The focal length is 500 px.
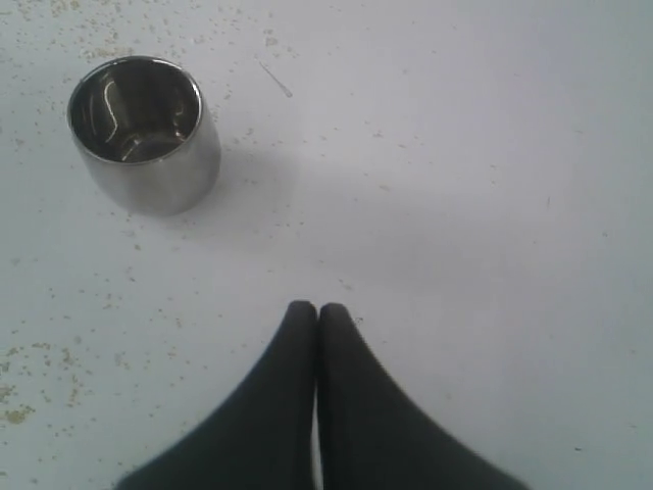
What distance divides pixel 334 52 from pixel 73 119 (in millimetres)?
211

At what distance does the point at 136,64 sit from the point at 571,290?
30.2cm

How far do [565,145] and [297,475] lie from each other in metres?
0.371

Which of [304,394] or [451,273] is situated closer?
[304,394]

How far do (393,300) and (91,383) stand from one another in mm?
183

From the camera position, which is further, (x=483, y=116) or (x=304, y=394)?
(x=483, y=116)

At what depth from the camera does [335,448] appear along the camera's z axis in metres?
0.069

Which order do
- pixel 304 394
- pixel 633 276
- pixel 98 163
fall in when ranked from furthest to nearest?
1. pixel 633 276
2. pixel 98 163
3. pixel 304 394

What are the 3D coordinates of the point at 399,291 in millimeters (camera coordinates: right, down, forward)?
(47, 43, 322)

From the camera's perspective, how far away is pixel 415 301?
12.57 inches

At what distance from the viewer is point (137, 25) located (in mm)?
403

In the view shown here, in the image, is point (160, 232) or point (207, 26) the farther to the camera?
point (207, 26)

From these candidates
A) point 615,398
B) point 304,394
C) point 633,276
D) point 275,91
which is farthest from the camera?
point 275,91

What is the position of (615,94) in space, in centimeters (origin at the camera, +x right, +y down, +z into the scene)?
(22.9, -10.3, 40.2)

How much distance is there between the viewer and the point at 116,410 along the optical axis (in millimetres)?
282

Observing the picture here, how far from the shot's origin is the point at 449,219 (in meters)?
0.346

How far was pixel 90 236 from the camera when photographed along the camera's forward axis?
32.4 centimetres

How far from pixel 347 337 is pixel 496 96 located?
0.342 meters

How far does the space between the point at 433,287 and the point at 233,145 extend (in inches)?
6.72

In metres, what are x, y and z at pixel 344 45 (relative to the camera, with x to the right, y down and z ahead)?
(0.015, -0.145, 0.408)

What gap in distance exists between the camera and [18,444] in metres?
0.272

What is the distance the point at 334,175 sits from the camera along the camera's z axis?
355 mm

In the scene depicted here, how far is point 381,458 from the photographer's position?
63 millimetres
